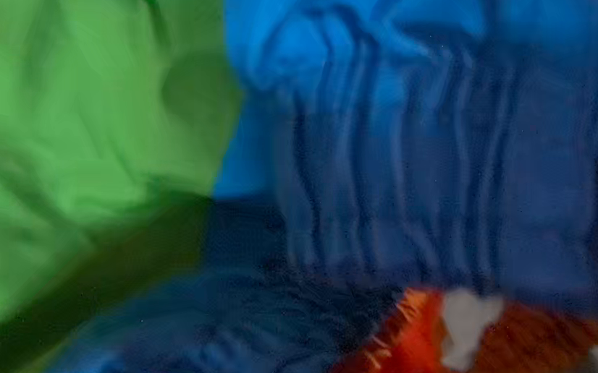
is point (132,27) closer than 5.8 cm to the camera
Answer:
no
What is the distance between point (132,27) and point (117,11), measured point to point?
Answer:
About 0.5 cm.
If I'm looking through this camera, how far away is point (51,115)?
Answer:
12.7 cm or so.
Point (117,11) — depth?
Answer:
Looks like 11.6 cm.
Measure the straight-line distance from point (51,115) to point (50,22).
Answer:
It's about 2.1 cm.
